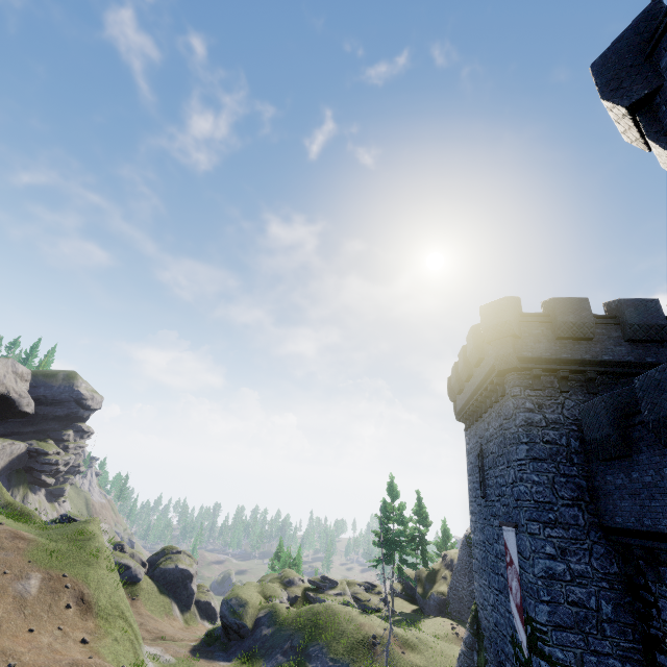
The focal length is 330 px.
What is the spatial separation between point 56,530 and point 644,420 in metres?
30.6

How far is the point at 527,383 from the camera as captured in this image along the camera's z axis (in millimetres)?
13844

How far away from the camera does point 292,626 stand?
883 inches

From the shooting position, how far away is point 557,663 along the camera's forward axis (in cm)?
1008

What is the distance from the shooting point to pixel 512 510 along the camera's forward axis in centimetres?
1333

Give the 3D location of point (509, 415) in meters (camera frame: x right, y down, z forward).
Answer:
(7.42, 3.46, 14.09)

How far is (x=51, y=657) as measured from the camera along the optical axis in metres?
12.0

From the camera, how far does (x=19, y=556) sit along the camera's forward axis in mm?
16984

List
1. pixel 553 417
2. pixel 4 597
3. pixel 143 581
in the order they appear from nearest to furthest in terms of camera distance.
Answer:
1. pixel 553 417
2. pixel 4 597
3. pixel 143 581

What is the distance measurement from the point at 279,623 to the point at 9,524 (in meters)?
18.6

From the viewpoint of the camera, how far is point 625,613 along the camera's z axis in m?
10.3

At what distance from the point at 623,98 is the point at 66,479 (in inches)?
3955

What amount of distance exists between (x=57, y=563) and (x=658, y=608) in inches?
998

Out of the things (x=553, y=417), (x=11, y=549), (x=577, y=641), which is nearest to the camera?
(x=577, y=641)

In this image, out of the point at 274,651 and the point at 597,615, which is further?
the point at 274,651

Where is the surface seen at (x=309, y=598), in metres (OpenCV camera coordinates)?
(-2.38, 25.75, 32.38)

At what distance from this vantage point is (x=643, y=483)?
31.0 ft

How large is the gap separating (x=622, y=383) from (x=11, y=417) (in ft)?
273

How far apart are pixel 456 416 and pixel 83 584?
2310 centimetres

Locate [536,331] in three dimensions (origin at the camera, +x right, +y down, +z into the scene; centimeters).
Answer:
(868, -7, 1428)

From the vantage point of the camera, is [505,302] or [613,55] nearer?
[613,55]

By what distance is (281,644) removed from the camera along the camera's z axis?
21391 millimetres

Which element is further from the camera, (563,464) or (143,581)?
(143,581)
